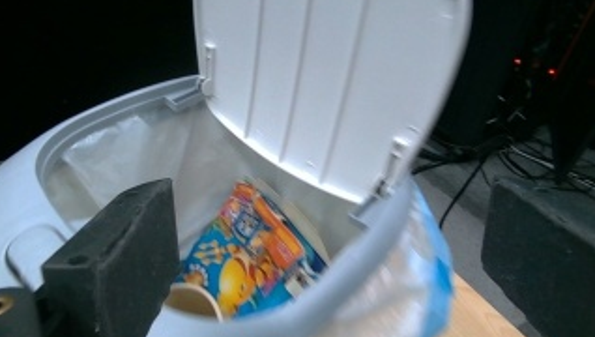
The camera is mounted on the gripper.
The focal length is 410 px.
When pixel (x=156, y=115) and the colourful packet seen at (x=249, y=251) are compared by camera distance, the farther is the colourful packet seen at (x=249, y=251).
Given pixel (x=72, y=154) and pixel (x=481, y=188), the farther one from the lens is pixel (x=481, y=188).
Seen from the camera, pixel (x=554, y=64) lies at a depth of 176.6 centimetres.
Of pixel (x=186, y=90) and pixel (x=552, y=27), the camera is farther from pixel (x=552, y=27).
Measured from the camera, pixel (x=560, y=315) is 7.5 centimetres away.
